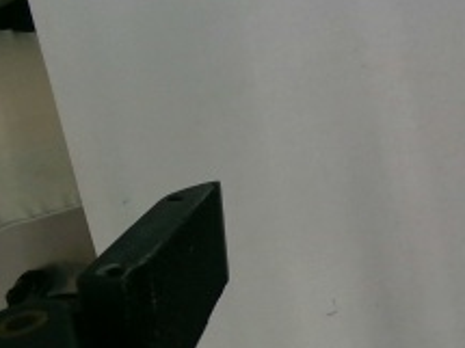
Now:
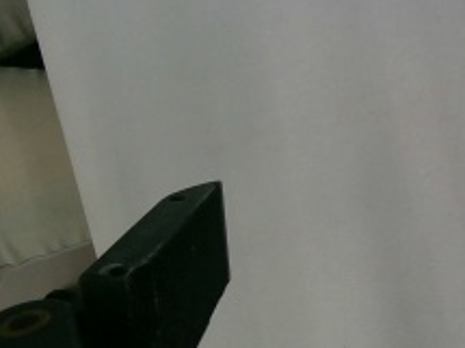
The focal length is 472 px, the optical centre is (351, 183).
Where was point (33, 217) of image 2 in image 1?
[13, 179]
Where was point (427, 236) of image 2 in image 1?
[417, 191]
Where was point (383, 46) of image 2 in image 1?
[377, 0]
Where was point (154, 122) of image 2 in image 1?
[144, 73]
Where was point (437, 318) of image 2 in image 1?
[427, 271]
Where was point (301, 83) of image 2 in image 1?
[295, 36]
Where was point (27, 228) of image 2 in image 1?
[6, 191]
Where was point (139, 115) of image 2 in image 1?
[129, 66]
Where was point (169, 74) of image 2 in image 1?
[160, 24]
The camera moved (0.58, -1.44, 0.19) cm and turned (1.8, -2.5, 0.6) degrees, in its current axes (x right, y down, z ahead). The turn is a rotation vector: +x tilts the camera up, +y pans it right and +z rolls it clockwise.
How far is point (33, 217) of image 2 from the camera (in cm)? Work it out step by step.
Match in image 1: (13, 179)
Lens distortion: small
Without the rotation = (13, 179) rotated by (-1.8, 2.5, -0.6) degrees = (43, 197)
Disparity in y = 197 - 217 = -20 px
Pixels from centre = 197 - 183 = 14 px
Depth = (focal length * move down - pixels from centre * move ahead) / disparity = (472 * (-1.44) - 14 * 0.19) / (-20) = (-679.68 - 2.66) / (-20) = -682.34 / (-20) = 34.1 cm
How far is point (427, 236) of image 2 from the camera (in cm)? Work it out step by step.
Match in image 1: (417, 191)
Lens distortion: small
Without the rotation = (417, 191) rotated by (-1.8, 2.5, -0.6) degrees = (438, 205)
Disparity in y = 205 - 236 = -31 px
Pixels from centre = 205 - 183 = 22 px
Depth = (focal length * move down - pixels from centre * move ahead) / disparity = (472 * (-1.44) - 22 * 0.19) / (-31) = (-679.68 - 4.18) / (-31) = -683.86 / (-31) = 22.1 cm
